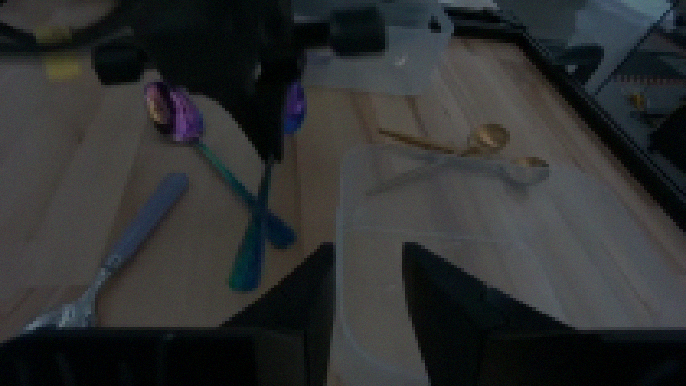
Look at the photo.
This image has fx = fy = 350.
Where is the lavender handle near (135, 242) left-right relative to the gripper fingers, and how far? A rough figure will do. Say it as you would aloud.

Left fifteen centimetres

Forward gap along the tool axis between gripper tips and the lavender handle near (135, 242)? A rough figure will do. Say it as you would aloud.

Twelve centimetres

